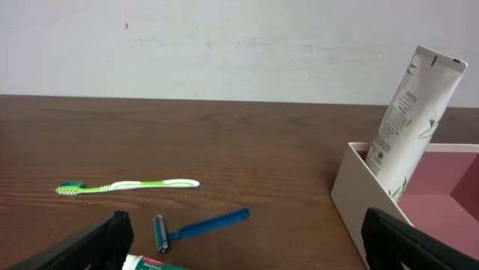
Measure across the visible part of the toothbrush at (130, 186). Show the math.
Physical span ≈ 19.2 cm
Endpoints: (56, 188), (198, 185)
Span in the image = √((198 − 56)² + (188 − 185)²) = 142 px
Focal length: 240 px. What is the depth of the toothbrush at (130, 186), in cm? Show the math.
Depth = focal length × physical span / span in the image = 240 × 19.2 / 142 = 32.5 cm
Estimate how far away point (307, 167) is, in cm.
40.7
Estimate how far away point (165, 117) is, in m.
0.53
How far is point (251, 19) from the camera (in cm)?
52.7
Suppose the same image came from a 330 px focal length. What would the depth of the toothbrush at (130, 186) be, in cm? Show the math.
Depth = focal length × physical span / span in the image = 330 × 19.2 / 142 = 44.6 cm
